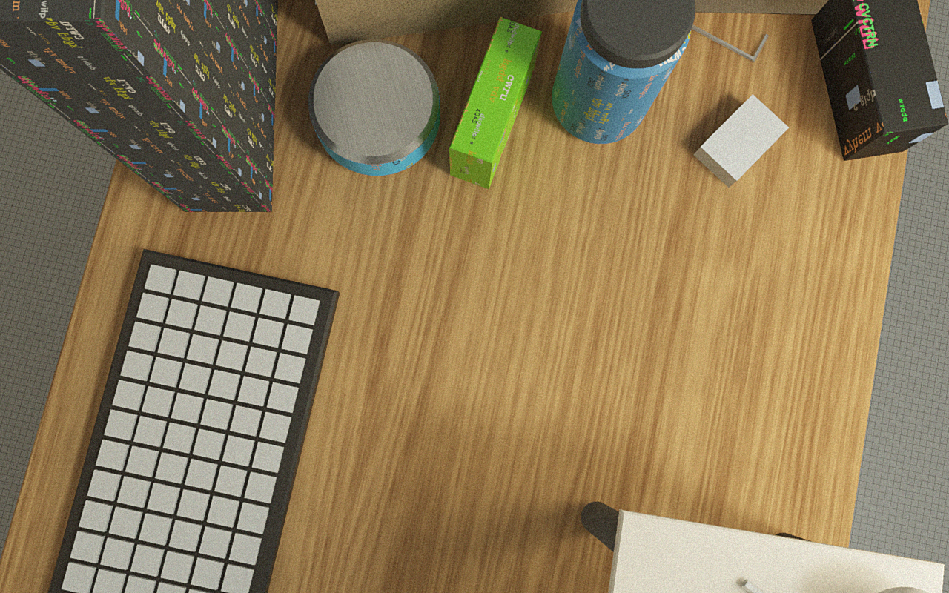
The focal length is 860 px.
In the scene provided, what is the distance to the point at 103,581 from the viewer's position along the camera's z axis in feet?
1.734

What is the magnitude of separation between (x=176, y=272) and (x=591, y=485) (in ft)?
0.990

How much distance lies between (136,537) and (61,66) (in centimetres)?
31.1

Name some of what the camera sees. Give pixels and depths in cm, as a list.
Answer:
- box (878, 75): 54.2 cm
- block (741, 141): 57.6 cm

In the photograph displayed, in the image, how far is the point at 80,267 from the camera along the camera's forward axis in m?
1.326

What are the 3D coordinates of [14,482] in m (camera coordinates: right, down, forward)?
(-0.680, 0.275, 1.278)

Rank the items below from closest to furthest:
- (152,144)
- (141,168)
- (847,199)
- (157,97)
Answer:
(157,97), (152,144), (141,168), (847,199)

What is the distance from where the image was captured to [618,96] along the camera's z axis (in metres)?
0.502

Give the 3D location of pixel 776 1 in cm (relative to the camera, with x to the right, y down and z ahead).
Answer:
(21.3, -20.8, 60.9)

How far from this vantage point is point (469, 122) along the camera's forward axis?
20.84 inches

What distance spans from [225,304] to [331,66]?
0.552 ft

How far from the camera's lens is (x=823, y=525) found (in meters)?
0.558

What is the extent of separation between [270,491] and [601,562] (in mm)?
214

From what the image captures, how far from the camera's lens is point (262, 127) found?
1.811 ft

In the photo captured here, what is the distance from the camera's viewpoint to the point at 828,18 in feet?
1.911

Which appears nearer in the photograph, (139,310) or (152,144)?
(152,144)

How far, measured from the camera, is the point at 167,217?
57.9cm

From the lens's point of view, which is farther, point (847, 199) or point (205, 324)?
point (847, 199)
